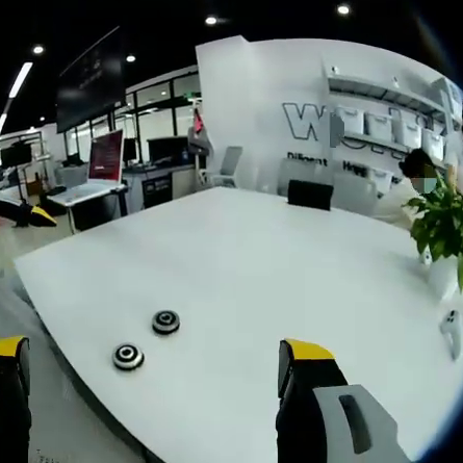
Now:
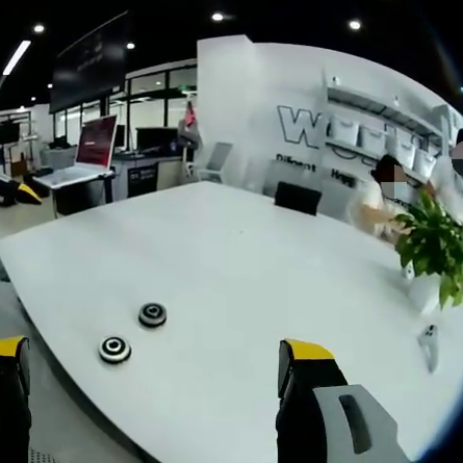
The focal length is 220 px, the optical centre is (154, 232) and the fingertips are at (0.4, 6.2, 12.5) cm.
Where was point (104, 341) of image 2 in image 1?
[117, 349]
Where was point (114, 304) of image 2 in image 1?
[128, 314]
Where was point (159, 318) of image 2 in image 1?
[172, 325]
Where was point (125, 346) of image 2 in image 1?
[138, 354]
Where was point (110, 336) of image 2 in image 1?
[123, 344]
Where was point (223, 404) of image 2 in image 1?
[232, 407]
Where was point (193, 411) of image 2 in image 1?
[203, 415]
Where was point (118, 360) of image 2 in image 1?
[131, 367]
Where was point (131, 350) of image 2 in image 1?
[144, 357]
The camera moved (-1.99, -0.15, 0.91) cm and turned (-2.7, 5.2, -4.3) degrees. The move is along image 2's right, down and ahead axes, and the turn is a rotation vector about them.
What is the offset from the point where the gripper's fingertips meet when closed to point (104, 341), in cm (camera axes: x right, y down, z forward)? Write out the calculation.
In image 1: (117, 349)
Lens distortion: large, but it mostly cancels out here
Without the rotation = (117, 349) rotated by (2.7, -5.2, 4.3) degrees = (89, 335)
Shift in x = 89 - 104 = -15 px
Pixels from centre = 89 - 154 = -65 px
Depth = (focal length * move right - pixels from centre * move ahead) / shift = (220 * (-1.99) - (-65) * 0.91) / (-15) = (-437.8 - (-59.15)) / (-15) = -378.65 / (-15) = 25.2 cm
Right of the camera ~ -6.4 cm
Down from the camera ~ 13.9 cm
Offset = (right, down, depth) - fingertips = (-6.4, 13.9, 25.2) - (0.4, 6.2, 12.5) = (-6.8, 7.7, 12.7) cm
Between the fingers? no
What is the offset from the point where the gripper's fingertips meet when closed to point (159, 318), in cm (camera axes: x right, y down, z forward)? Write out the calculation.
In image 1: (172, 325)
Lens distortion: small
Without the rotation = (172, 325) rotated by (2.7, -5.2, 4.3) degrees = (145, 313)
Shift in x = 145 - 159 = -14 px
Pixels from centre = 145 - 154 = -9 px
Depth = (focal length * move right - pixels from centre * move ahead) / shift = (220 * (-1.99) - (-9) * 0.91) / (-14) = (-437.8 - (-8.19)) / (-14) = -429.61 / (-14) = 30.7 cm
Right of the camera ~ 0.8 cm
Down from the camera ~ 12.7 cm
Offset = (right, down, depth) - fingertips = (0.8, 12.7, 30.7) - (0.4, 6.2, 12.5) = (0.4, 6.5, 18.2) cm
Between the fingers? no
